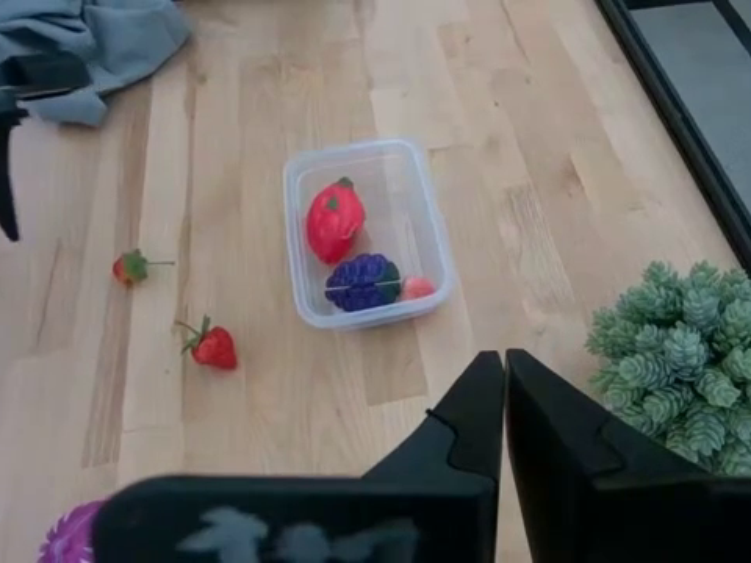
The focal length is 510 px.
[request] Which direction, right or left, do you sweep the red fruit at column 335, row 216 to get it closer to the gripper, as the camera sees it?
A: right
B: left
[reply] A
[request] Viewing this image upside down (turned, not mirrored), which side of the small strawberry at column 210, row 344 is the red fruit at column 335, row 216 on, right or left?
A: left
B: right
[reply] A
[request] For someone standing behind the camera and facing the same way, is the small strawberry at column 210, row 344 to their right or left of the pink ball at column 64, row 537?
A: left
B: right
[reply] B
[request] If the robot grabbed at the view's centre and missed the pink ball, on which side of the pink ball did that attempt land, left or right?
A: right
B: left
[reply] A
